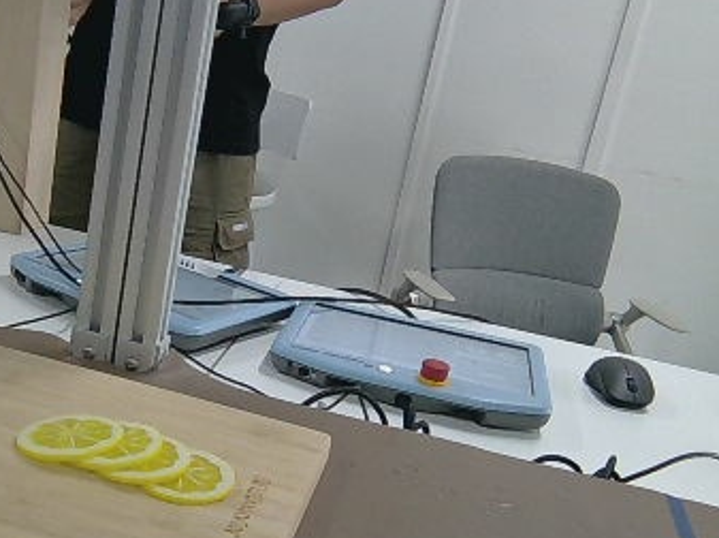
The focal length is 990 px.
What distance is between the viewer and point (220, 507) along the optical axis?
51.3 cm

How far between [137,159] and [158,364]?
147mm

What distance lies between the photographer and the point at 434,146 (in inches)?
100.88

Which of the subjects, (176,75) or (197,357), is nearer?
(176,75)

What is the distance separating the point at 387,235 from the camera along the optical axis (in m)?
2.628

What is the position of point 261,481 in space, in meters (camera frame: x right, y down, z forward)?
(-0.055, 0.120, 0.551)

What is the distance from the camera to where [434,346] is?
114.7 cm

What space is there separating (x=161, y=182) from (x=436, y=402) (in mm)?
455

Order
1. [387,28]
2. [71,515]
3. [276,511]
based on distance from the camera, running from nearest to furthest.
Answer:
[71,515]
[276,511]
[387,28]

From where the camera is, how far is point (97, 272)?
2.227ft

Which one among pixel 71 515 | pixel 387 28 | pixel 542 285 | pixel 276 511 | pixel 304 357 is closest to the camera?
pixel 71 515

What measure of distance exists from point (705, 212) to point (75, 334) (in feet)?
7.011

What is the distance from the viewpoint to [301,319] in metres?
1.141

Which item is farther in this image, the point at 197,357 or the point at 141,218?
the point at 197,357

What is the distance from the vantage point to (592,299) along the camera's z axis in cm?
224.1

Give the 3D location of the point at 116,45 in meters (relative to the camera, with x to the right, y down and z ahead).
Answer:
(-0.160, -0.147, 0.644)

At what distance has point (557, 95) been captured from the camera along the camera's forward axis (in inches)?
98.78

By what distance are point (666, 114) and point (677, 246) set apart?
0.330 metres

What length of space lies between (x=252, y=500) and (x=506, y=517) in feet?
0.574

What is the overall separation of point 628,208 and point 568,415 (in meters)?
1.552

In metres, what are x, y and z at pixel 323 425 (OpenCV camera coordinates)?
(-0.025, 0.109, 0.681)

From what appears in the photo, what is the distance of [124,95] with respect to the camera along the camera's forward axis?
65.0cm

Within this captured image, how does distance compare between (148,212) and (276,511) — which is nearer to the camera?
(276,511)
